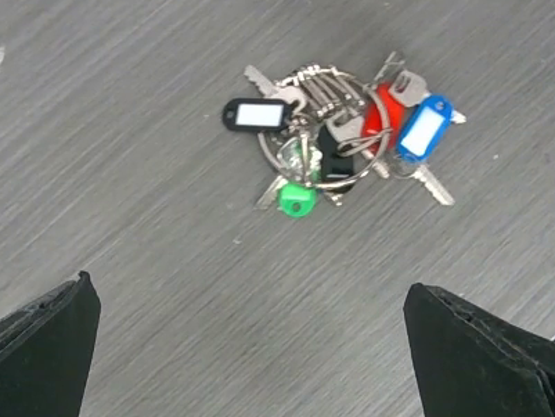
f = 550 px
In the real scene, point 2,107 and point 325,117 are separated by 0.21 meters, point to point.
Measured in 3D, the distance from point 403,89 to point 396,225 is 0.09 meters.
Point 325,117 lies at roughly 0.36 meters from the camera.
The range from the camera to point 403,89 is 0.36 meters.
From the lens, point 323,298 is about 0.33 meters away.
